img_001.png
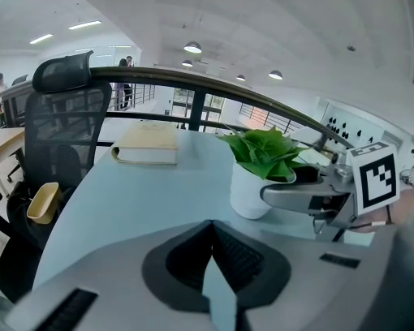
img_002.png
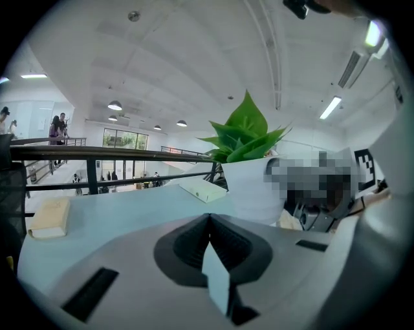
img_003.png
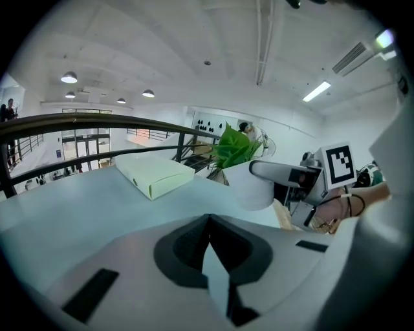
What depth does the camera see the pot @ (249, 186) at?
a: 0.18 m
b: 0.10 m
a
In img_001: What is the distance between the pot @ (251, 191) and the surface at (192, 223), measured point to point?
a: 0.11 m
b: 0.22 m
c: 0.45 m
a
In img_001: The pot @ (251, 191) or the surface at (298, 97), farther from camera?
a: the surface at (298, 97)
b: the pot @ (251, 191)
a
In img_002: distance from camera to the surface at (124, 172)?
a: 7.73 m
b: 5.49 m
b
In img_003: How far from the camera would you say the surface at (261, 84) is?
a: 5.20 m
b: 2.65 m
b
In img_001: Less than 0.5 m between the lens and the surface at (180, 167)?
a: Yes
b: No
a
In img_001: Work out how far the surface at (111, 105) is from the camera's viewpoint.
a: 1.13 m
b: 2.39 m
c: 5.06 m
b
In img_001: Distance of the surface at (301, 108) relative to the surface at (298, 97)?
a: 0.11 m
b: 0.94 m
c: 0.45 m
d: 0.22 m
c
